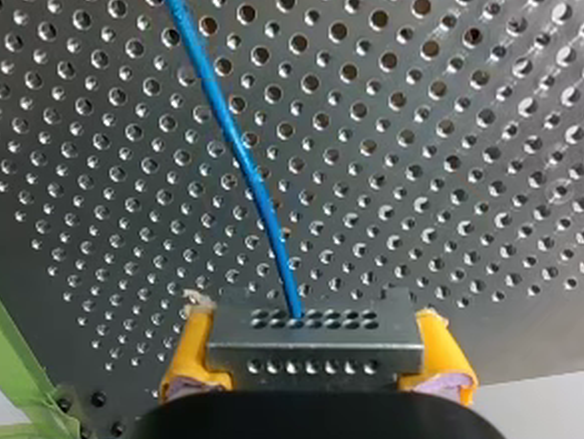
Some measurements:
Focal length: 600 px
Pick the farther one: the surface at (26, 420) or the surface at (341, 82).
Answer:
The surface at (26, 420)
